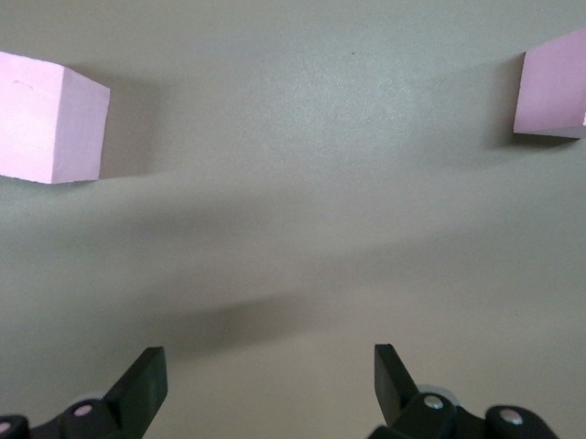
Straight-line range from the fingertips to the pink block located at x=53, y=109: 7 in.
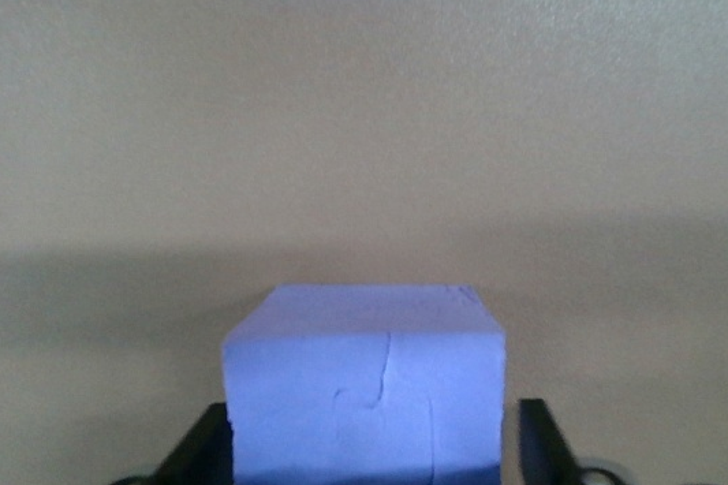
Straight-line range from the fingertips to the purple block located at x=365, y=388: 2 in.
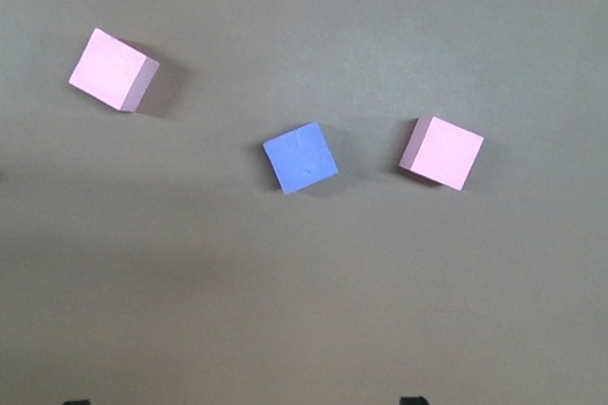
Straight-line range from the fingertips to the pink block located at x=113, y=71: 18 in.
